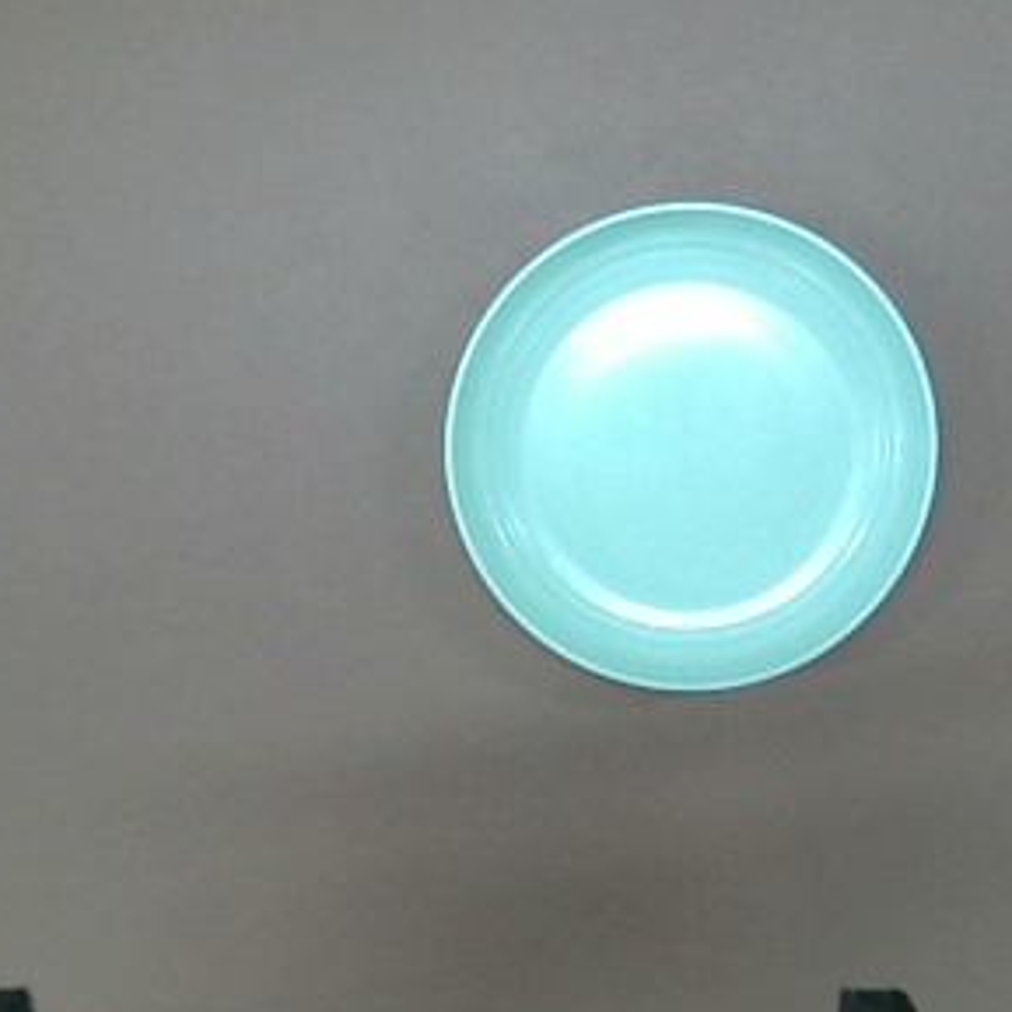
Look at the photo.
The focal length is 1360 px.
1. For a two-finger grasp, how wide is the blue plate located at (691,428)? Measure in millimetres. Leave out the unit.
196
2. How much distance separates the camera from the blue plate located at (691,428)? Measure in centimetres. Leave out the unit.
56.2
